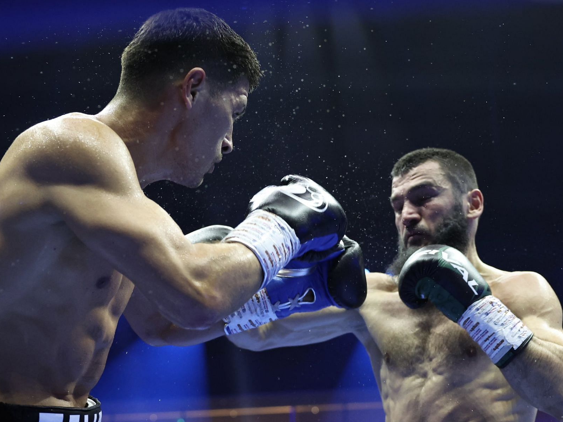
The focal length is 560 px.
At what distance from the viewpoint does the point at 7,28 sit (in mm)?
3562

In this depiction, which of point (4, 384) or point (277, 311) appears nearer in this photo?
point (4, 384)

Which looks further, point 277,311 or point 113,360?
point 113,360

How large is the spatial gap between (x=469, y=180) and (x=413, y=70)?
2.54 m

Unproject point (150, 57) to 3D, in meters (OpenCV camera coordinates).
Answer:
(-0.36, -0.43, 1.58)

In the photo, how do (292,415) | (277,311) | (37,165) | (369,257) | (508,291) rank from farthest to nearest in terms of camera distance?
(369,257)
(292,415)
(508,291)
(277,311)
(37,165)

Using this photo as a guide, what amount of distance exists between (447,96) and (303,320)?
350 centimetres

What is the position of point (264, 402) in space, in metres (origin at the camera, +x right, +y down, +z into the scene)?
(-0.18, 2.03, 5.98)

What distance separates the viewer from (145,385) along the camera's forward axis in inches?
277

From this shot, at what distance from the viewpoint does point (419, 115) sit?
5.62 m

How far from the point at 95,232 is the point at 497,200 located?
574cm

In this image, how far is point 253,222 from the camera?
4.66ft

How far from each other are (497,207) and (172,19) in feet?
17.7

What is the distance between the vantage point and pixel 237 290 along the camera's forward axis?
4.19ft

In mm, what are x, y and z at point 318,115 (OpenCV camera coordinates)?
(354, -907, 5352)

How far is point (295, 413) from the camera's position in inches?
191

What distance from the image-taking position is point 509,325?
7.21 ft

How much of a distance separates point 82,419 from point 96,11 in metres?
2.69

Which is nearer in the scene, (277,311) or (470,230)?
(277,311)

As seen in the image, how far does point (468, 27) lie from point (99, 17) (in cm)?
321

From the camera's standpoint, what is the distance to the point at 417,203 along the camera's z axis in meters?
2.87

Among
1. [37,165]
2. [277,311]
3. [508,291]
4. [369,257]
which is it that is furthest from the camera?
[369,257]

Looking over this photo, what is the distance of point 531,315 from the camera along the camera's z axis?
243 cm
